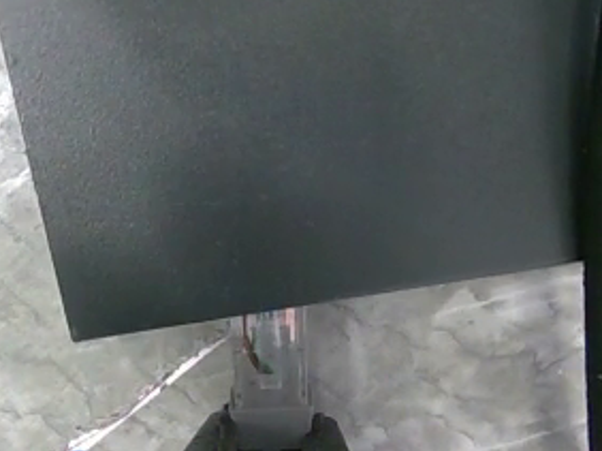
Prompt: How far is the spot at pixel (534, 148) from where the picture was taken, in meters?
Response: 0.114 meters

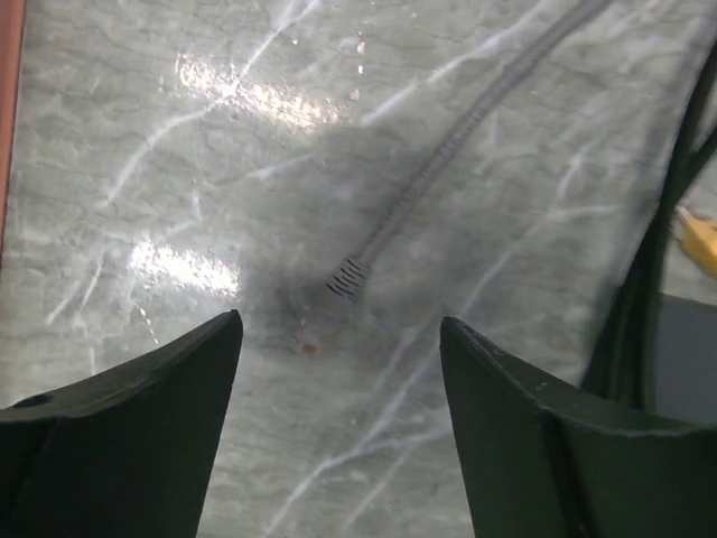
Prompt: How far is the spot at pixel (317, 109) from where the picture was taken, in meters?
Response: 0.162 meters

